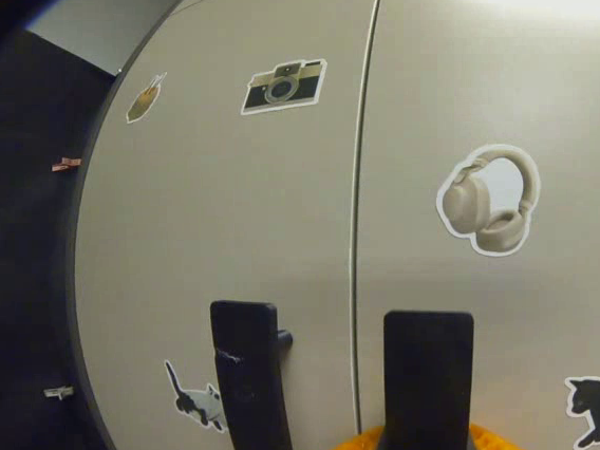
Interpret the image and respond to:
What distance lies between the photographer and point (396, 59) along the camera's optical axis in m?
0.171

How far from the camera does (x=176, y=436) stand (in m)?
0.186

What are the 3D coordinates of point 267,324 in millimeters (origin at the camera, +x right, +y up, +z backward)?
(-14, -42, -126)

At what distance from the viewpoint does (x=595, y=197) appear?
0.118 meters

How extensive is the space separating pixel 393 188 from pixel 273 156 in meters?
0.071

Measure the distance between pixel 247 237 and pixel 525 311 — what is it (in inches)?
5.75

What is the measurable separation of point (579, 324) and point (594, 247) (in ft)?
0.144

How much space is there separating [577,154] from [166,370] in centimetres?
27.9

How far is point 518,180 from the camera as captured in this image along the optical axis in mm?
132

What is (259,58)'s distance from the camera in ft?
0.696

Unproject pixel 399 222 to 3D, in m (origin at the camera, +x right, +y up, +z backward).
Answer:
(0.045, 0.002, -0.150)

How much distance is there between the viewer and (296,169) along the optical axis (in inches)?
6.94

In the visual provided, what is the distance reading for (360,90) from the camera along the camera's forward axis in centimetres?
17.1

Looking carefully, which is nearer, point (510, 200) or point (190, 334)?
point (510, 200)

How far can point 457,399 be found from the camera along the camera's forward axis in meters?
0.091

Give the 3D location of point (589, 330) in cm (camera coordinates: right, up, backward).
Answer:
(13.0, -5.3, -10.5)

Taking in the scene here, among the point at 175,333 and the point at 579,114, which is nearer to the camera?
the point at 579,114

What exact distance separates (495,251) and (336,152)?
95 millimetres

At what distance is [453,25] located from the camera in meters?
0.165

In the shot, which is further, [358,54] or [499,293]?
[358,54]

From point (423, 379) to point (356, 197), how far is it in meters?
0.097
